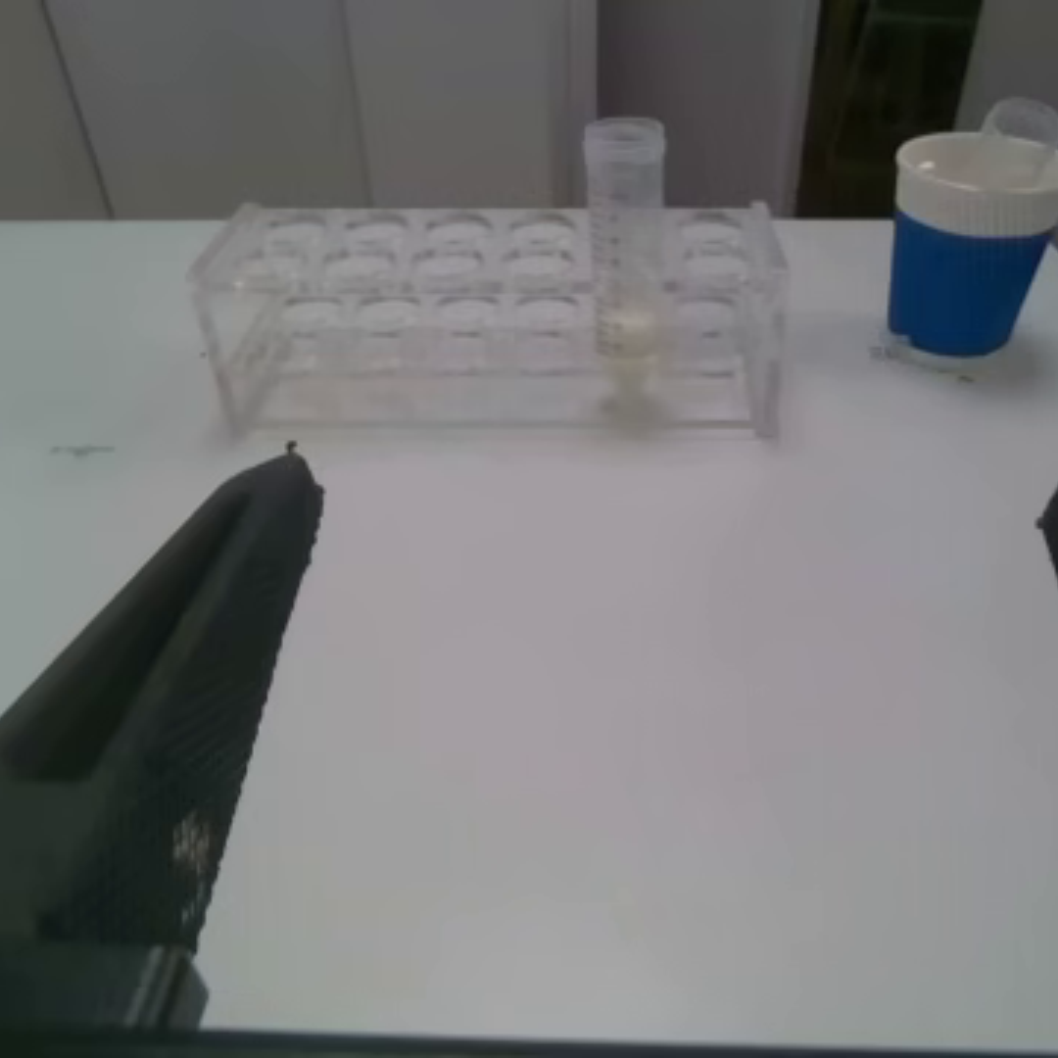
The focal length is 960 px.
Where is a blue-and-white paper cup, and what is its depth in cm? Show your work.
Location: (983, 186)
Opposite edges: (977, 352), (990, 135)
Apparent size = √((990 − 977)² + (352 − 135)²) = 217 px
Real size ≈ 9.9 cm
Depth = focal length × real size / apparent size = 960 × 9.9 / 217 = 43.8 cm
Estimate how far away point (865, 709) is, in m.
0.295
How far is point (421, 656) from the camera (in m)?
0.313
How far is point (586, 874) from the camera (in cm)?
25.3
